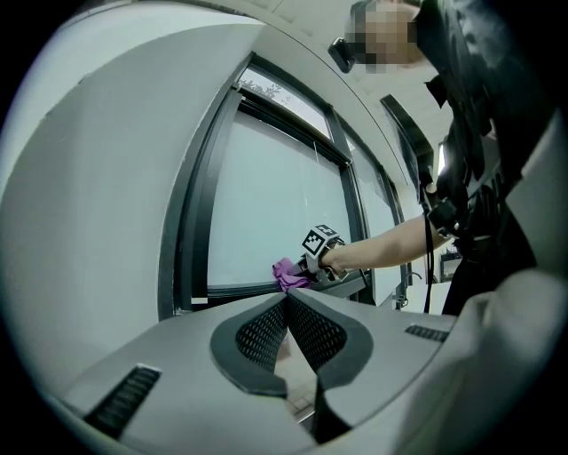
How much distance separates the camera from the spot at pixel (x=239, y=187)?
Estimated at 43 cm.
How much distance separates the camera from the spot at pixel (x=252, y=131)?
Estimated at 53 cm.
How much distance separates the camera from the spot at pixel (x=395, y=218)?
Estimated at 173 cm.
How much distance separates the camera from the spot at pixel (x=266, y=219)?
Estimated at 47 cm.
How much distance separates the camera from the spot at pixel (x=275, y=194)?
Estimated at 52 cm.
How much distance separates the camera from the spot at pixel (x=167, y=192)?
Estimated at 22 cm.
